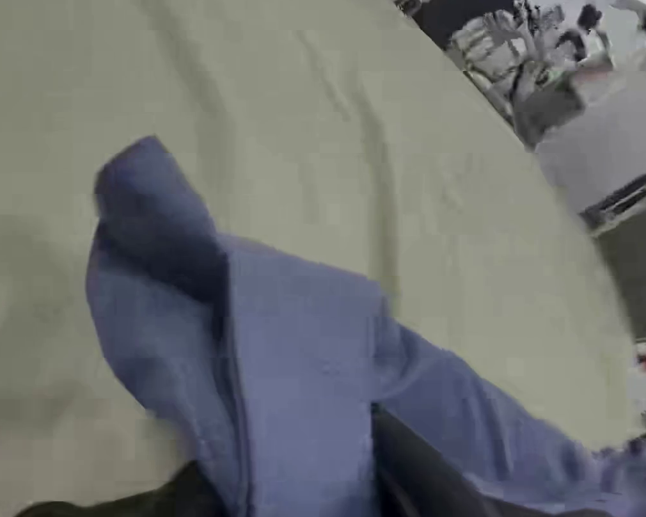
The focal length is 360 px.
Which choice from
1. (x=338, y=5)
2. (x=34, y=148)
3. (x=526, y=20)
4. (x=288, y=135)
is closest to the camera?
(x=34, y=148)

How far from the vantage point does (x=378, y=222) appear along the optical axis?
0.906 feet

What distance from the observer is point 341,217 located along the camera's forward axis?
0.250 meters

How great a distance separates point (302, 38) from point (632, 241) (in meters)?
1.483

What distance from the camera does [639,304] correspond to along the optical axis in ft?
3.251

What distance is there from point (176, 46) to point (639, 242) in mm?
1612

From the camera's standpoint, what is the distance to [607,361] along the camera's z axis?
61.2cm

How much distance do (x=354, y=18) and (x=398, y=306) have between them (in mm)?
530

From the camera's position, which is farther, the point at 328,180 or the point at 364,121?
the point at 364,121

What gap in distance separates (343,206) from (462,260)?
0.155 metres

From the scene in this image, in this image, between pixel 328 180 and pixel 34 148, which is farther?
pixel 328 180

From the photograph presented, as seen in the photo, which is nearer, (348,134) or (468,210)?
(348,134)

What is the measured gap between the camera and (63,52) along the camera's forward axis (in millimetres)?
158

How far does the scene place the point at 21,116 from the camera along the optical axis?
13.1 centimetres

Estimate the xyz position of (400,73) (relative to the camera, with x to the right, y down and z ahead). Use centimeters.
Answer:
(12.3, -29.3, 52.0)

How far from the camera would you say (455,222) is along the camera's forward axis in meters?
0.373

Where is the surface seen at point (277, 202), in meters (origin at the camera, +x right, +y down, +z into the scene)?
(-0.027, -0.034, 0.218)

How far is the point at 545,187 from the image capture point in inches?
37.92

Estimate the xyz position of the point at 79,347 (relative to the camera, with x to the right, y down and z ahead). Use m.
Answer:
(-0.092, 0.035, 0.117)

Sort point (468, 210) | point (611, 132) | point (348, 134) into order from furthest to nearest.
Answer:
point (611, 132)
point (468, 210)
point (348, 134)

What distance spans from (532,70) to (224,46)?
3191 millimetres

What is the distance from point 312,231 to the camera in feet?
0.739

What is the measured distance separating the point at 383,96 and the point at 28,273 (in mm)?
419
